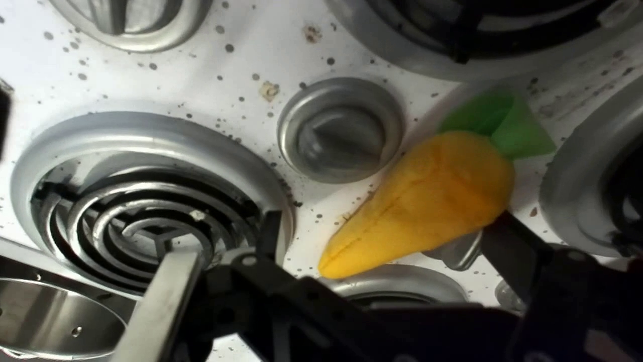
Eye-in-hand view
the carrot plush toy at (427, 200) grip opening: 3.8 centimeters.
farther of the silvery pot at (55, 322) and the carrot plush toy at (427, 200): The silvery pot.
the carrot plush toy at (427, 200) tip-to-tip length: 11.0 centimeters.
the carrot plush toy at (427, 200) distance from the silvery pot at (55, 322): 34.3 centimeters.
